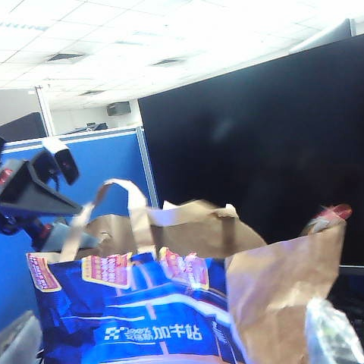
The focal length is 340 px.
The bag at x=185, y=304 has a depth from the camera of 36.5 cm.
